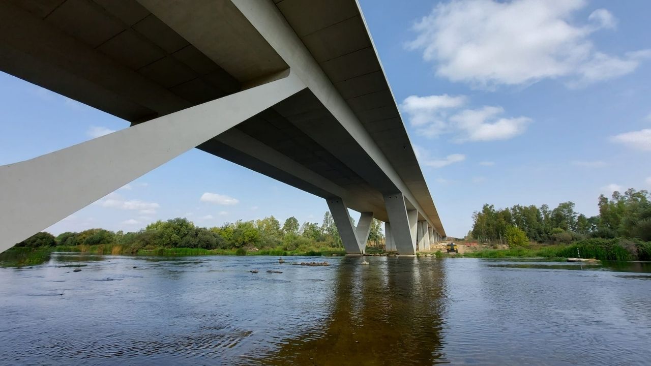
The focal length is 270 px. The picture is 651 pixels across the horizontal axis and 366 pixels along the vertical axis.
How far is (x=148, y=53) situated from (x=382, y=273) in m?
9.71

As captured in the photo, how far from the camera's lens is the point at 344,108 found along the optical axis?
1065 cm

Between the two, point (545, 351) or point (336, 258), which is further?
point (336, 258)

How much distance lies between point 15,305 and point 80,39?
19.6 feet

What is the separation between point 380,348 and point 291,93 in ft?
20.5

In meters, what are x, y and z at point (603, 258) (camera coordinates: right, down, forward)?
(18.22, 4.97, 17.55)

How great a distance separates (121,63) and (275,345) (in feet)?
28.5

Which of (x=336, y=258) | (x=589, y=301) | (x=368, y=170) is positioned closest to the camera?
(x=589, y=301)

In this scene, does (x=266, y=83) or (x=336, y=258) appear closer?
(x=266, y=83)

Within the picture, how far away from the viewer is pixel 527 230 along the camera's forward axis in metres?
74.4

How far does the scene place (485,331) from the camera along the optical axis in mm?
2973

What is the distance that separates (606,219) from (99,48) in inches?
3656

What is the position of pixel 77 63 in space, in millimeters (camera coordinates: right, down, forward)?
(-6468, -3111, 6996)

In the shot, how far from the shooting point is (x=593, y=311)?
3.88 metres

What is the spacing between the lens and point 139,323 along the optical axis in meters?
3.40

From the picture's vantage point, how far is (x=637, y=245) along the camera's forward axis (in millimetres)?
16609

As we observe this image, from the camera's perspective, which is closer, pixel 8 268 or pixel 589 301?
pixel 589 301

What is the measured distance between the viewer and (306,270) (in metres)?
10.8

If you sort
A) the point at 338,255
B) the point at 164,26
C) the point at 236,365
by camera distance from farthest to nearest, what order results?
the point at 338,255 > the point at 164,26 > the point at 236,365

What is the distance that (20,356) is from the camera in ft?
7.63

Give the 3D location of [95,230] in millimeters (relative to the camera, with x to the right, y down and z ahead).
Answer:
(-52211, 10673, 60844)

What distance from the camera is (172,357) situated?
230 cm

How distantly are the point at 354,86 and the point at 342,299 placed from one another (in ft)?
24.0
